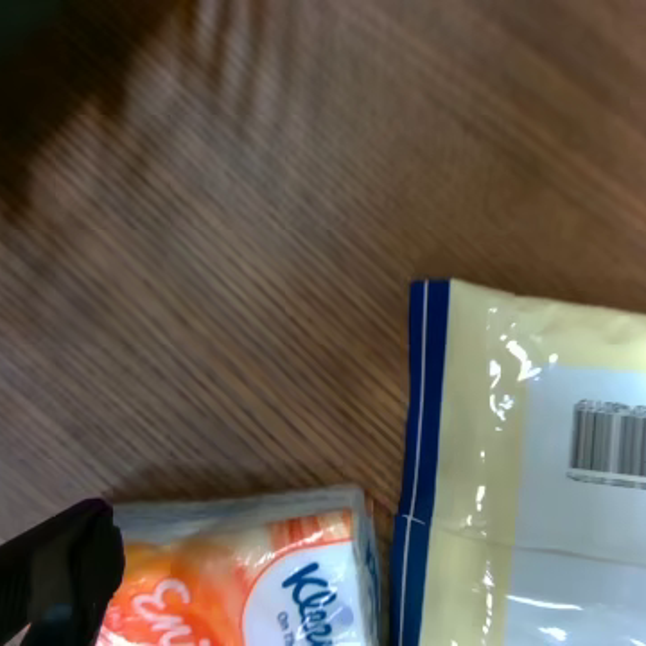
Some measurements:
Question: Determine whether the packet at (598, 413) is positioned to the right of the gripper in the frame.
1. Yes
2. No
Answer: 1. Yes

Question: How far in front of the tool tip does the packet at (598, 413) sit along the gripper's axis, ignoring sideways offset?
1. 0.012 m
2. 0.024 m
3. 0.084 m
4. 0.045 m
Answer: 4. 0.045 m

